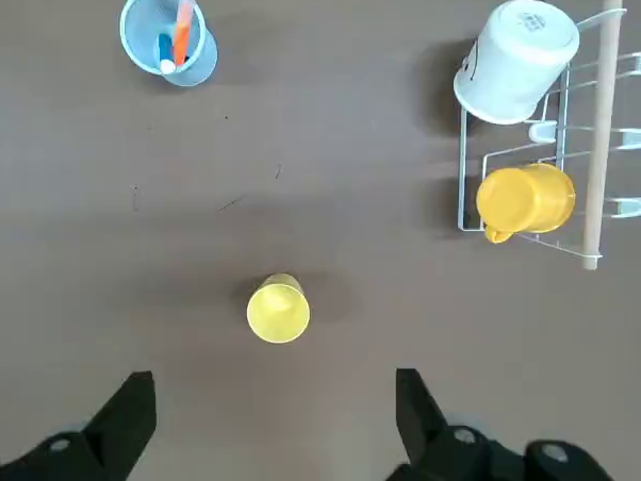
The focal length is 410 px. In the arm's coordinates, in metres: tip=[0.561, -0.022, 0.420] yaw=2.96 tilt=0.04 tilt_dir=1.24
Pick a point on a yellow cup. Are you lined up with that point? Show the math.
Yellow cup: pixel (530, 198)
Going straight down, the gripper lands at: (298, 219)
Offset right in the image: about 0.226 m
Offset up in the image: about 0.044 m
Image right, in the arm's axes = (cos(yaw), sin(yaw)) = (cos(2.96), sin(2.96)) = (-0.984, 0.181)
Image up, in the arm's axes = (-sin(yaw), cos(yaw)) = (-0.181, -0.984)
Move = offset right * image right + offset up * image up = 0.226 * (-0.984, 0.181) + 0.044 * (-0.181, -0.984) = (-0.230, -0.002) m
Target = tip + move = (0.561, -0.022) + (-0.230, -0.002) = (0.331, -0.024) m
Distance to move = sqrt((-0.230)^2 + (-0.002)^2) = 0.230 m
Lined up (within 0.02 m)? 0.230 >= 0.02, so no
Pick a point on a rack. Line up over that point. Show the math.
Rack: pixel (545, 130)
Going straight down, the gripper lands at: (298, 219)
Offset right in the image: about 0.240 m
Offset up in the image: about 0.108 m
Image right, in the arm's axes = (cos(yaw), sin(yaw)) = (cos(2.96), sin(2.96)) = (-0.984, 0.181)
Image up, in the arm's axes = (-sin(yaw), cos(yaw)) = (-0.181, -0.984)
Move = offset right * image right + offset up * image up = 0.240 * (-0.984, 0.181) + 0.108 * (-0.181, -0.984) = (-0.256, -0.063) m
Target = tip + move = (0.561, -0.022) + (-0.256, -0.063) = (0.305, -0.085) m
Distance to move = sqrt((-0.256)^2 + (-0.063)^2) = 0.264 m
Lined up before the move (within 0.02 m)? 0.264 >= 0.02, so no
